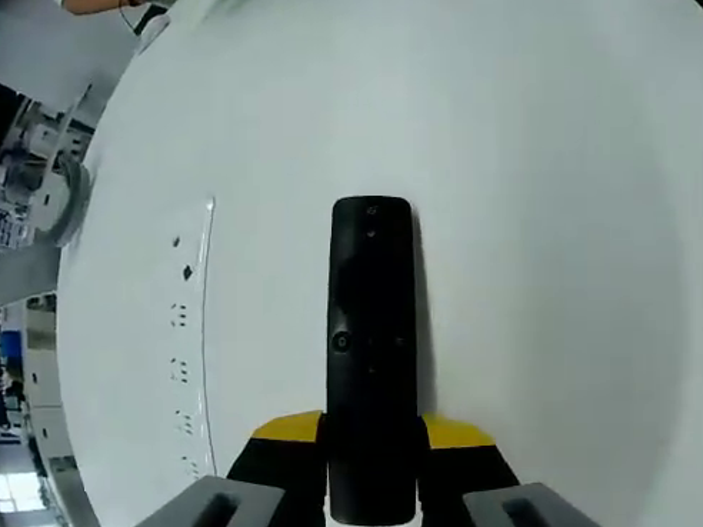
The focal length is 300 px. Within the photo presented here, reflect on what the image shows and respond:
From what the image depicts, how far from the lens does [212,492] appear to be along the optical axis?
0.165 feet

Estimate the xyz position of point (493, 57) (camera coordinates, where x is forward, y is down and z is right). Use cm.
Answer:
(14.8, -13.7, 9.1)

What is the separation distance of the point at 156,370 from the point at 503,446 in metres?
0.275

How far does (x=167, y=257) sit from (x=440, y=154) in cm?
23.3

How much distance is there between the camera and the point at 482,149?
0.143m

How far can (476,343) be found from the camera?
0.130 metres

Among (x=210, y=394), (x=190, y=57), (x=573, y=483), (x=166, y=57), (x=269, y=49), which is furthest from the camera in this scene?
(x=166, y=57)

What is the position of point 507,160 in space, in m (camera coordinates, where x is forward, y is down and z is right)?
(0.137, -0.055, 0.081)

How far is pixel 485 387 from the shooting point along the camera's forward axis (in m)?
0.125

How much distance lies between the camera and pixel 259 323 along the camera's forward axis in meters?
0.180

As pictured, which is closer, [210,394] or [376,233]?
[376,233]

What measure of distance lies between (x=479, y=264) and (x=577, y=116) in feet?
0.366

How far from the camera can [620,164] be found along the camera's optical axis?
0.109 m

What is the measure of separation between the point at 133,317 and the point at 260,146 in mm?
215

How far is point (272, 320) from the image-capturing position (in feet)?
0.578

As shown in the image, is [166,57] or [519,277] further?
[166,57]

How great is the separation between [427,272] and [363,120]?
10.4cm

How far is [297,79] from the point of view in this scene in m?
0.208

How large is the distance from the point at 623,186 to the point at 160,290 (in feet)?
1.131

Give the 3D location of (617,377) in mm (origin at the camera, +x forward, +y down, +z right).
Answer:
(96, 57, 130)

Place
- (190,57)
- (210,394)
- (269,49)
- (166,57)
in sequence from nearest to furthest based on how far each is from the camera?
(210,394) < (269,49) < (190,57) < (166,57)

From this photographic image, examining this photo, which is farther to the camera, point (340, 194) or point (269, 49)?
point (269, 49)

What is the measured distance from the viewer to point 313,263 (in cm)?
17.1
